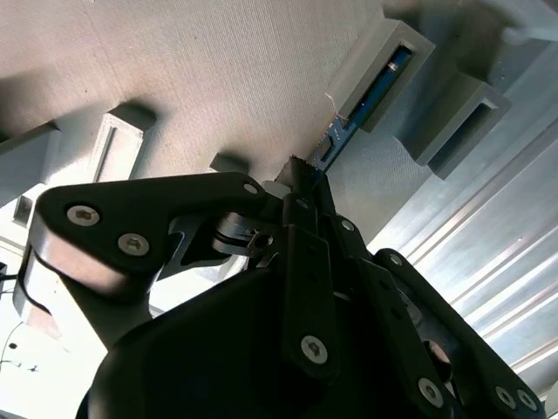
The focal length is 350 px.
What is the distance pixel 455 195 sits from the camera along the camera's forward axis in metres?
0.17

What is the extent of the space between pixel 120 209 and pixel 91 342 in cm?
3.0

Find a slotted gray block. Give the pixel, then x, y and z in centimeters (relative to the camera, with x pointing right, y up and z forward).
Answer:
[362,54], at (3.1, 5.6, 12.7)

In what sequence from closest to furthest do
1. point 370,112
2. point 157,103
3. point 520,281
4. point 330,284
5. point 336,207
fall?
point 330,284
point 370,112
point 157,103
point 336,207
point 520,281

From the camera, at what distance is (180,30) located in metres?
0.13

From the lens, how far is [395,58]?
0.373 feet

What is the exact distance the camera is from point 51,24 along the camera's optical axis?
13.5 centimetres

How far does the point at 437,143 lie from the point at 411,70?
0.095 feet

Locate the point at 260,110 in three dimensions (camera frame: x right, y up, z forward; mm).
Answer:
(-8, 41, 148)

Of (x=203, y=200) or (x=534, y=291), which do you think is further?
(x=534, y=291)

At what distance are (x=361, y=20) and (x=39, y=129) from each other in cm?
14.5

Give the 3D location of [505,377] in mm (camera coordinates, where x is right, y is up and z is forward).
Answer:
(60, -45, 90)

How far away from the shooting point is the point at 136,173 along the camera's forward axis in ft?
0.54

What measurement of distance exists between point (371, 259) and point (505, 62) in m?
0.10

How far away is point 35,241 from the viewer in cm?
7.4

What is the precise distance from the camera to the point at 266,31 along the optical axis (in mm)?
132

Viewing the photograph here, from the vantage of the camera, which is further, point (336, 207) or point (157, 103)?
point (336, 207)

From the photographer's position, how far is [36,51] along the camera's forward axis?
0.463 feet
